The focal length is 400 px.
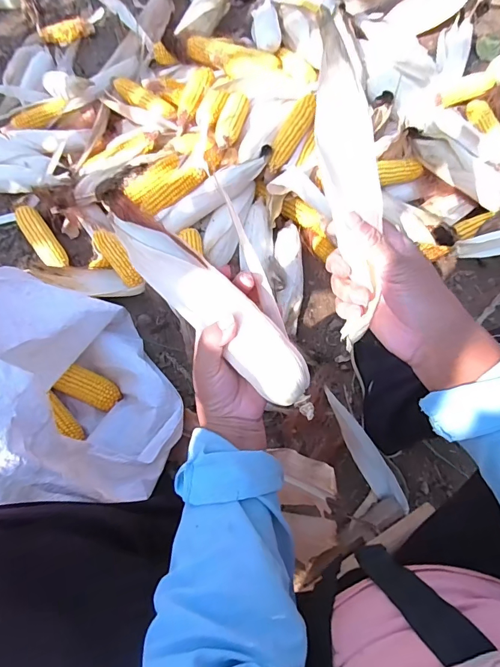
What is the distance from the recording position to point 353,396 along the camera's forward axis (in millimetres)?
720

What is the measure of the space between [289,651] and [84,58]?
1.235 metres

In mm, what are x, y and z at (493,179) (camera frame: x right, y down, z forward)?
(444, -280, 740)

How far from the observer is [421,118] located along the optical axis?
0.853 m

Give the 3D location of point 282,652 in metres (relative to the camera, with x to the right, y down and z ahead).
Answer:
(0.022, 0.219, 0.278)

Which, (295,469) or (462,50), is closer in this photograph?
(295,469)

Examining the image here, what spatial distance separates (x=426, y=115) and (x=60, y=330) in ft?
2.739

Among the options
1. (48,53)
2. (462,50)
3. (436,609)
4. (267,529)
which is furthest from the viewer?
(48,53)

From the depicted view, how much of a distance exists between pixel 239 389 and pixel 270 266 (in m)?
0.438

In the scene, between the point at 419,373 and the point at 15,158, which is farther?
the point at 15,158

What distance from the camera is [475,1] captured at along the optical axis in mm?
958

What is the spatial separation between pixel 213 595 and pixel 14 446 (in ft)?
0.718

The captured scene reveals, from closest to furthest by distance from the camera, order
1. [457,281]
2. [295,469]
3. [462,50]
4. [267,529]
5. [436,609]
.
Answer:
[436,609] → [267,529] → [295,469] → [457,281] → [462,50]

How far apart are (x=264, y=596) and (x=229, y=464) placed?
96mm

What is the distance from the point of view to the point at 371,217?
1.099 feet

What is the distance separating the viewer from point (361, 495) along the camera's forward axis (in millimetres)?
662

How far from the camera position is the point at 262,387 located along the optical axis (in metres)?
0.348

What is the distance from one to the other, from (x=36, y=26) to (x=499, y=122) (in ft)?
3.739

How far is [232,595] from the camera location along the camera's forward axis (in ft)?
0.936

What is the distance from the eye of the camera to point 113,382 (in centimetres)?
71.3

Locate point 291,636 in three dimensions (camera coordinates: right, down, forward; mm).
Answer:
(29, 214, 286)

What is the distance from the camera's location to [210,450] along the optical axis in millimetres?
341

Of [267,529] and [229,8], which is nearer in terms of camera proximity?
[267,529]
